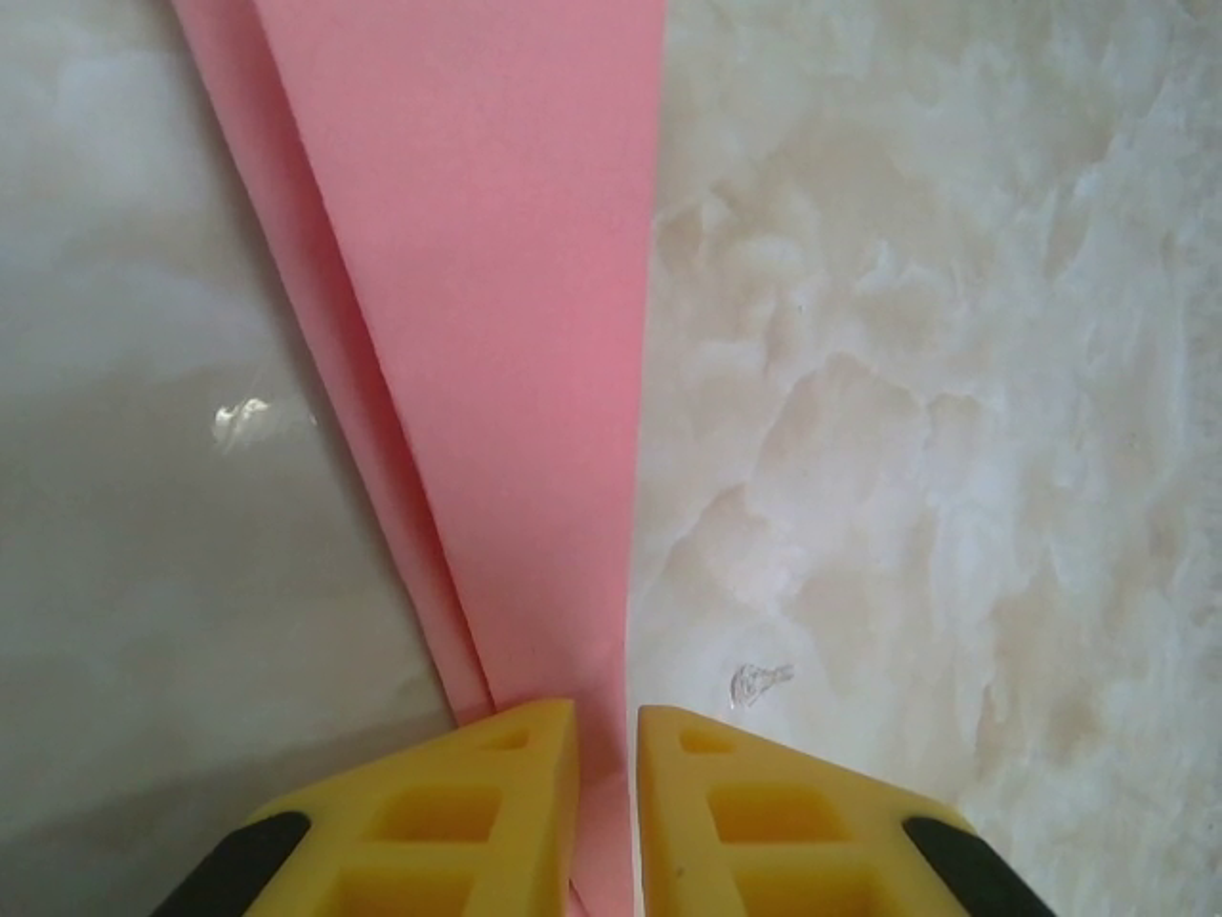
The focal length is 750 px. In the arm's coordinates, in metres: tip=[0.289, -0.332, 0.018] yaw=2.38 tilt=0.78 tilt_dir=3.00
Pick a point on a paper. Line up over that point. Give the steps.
Paper: at (472, 134)
Going straight down, the gripper lands at: (594, 734)
Error right in the picture ≈ -0.017 m
Error up in the picture ≈ 0.070 m
Picture right, in the arm's axes = (cos(yaw), sin(yaw)) = (cos(2.38), sin(2.38)) = (-0.724, 0.690)
Picture up, in the arm's axes = (-sin(yaw), cos(yaw)) = (-0.690, -0.724)
Move = error right × picture right + error up × picture up = -0.017 × (-0.724, 0.690) + 0.070 × (-0.690, -0.724) = (-0.036, -0.062) m
New position = tip + move = (0.289, -0.332) + (-0.036, -0.062) = (0.253, -0.394) m
Length of the move = √((-0.036)² + (-0.062)²) = 0.072 m
Lined up to begin with (within 0.02 m)? 0.072 ≥ 0.02, so no
